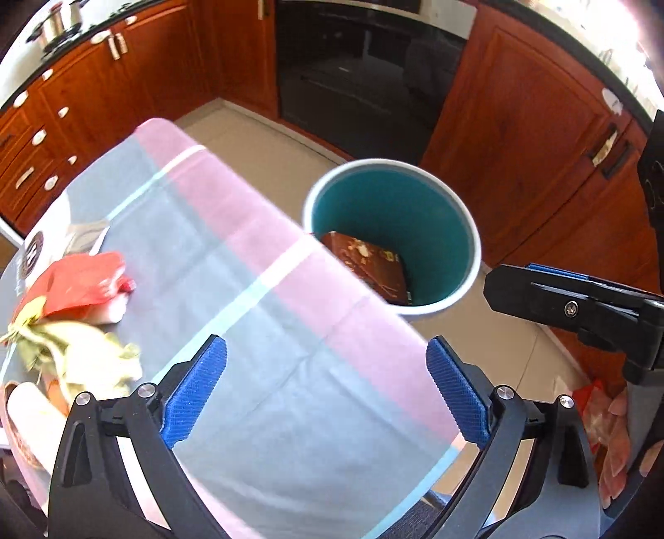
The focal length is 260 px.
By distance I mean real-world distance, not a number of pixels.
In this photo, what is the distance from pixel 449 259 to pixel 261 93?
3.187 feet

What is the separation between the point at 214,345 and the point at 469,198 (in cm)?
69.7

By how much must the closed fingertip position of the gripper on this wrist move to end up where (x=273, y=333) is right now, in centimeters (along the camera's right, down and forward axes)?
(-3.8, 1.2, 5.2)

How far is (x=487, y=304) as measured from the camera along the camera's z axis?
724 millimetres

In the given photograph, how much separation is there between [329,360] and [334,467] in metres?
0.083

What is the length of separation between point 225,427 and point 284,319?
96mm

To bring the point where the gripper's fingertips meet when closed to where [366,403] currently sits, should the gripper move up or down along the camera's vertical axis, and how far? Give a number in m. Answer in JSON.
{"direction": "down", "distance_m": 0.061}

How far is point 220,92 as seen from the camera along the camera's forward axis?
3.309 ft

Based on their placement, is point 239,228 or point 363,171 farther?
point 363,171

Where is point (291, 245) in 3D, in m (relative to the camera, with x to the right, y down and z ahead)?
(-0.028, -0.020, 0.216)

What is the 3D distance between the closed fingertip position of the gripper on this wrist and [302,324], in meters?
0.059

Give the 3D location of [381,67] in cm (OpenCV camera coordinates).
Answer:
(14.3, -50.6, 48.0)

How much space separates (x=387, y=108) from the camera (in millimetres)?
572

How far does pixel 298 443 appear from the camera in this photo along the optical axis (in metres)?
0.148

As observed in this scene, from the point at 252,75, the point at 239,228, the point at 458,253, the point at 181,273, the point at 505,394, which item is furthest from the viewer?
the point at 252,75

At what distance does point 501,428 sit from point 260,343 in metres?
0.163

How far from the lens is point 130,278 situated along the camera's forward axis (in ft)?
0.632

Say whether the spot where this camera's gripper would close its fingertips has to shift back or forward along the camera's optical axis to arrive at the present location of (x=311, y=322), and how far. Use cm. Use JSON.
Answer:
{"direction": "forward", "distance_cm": 5.7}

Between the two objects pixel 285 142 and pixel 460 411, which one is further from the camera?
pixel 285 142

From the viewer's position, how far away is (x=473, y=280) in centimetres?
26.8

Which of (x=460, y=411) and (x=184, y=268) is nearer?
(x=460, y=411)

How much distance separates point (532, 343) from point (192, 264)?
3.345 feet

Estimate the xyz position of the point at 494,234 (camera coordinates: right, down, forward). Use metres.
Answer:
(0.479, -0.098, 0.601)

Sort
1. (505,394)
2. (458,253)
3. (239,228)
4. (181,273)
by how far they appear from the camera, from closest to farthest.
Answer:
(505,394) < (181,273) < (239,228) < (458,253)

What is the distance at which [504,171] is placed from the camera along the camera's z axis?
457 millimetres

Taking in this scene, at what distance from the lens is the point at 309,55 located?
57.5 centimetres

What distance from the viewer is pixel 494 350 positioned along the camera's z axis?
66.0 cm
